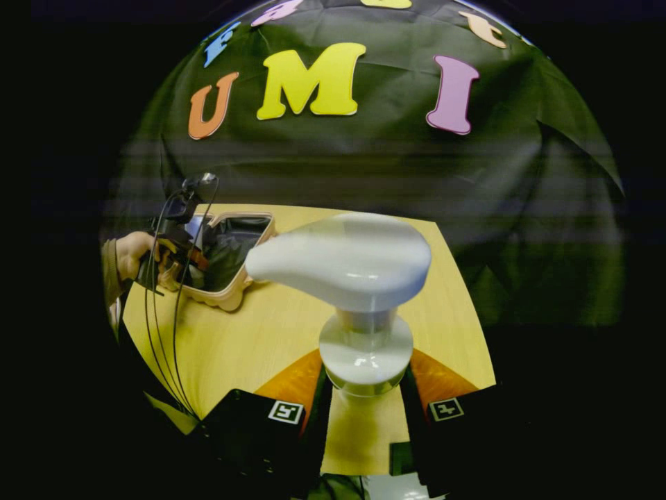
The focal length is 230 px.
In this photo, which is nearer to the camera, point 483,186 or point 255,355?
point 255,355

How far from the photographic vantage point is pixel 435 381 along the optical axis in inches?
3.40

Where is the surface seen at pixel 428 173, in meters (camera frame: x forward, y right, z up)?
(0.694, 0.315, 0.306)

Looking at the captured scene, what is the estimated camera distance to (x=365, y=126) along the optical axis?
2.051 ft

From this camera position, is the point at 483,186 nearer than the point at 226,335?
No

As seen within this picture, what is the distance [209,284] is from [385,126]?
701 mm

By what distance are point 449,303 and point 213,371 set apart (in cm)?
54.6

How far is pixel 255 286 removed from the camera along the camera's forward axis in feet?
1.69

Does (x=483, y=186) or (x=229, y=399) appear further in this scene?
(x=483, y=186)

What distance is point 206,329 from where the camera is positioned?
405 millimetres

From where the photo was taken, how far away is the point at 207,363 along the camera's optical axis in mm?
341

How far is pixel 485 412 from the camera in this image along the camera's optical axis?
0.05 meters

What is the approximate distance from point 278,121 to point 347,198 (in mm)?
405

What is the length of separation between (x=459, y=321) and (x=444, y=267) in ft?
0.67

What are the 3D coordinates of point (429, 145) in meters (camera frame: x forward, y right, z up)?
(0.629, 0.300, 0.398)

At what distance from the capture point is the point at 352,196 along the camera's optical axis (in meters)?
0.79

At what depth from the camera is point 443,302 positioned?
1.579 feet
